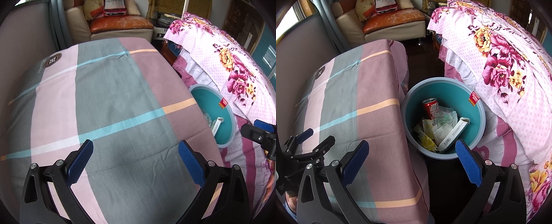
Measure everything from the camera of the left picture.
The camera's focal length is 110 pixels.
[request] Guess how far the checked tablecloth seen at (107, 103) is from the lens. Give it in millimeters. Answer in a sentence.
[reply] The checked tablecloth seen at (107, 103) is at a depth of 193 mm.
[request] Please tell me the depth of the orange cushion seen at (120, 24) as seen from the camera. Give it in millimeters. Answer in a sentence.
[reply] The distance from the camera to the orange cushion seen at (120, 24) is 750 mm.
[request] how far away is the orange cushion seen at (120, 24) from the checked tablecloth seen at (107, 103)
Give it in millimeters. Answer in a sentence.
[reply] The vector from the checked tablecloth seen at (107, 103) to the orange cushion seen at (120, 24) has a length of 1000 mm.
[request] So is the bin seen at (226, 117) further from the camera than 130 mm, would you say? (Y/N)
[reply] Y
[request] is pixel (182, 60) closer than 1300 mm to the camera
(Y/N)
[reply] Y
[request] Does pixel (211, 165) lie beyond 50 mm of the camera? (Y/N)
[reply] Y
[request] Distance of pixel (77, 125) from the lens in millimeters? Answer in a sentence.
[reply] The estimated depth of pixel (77, 125) from the camera is 169 mm.
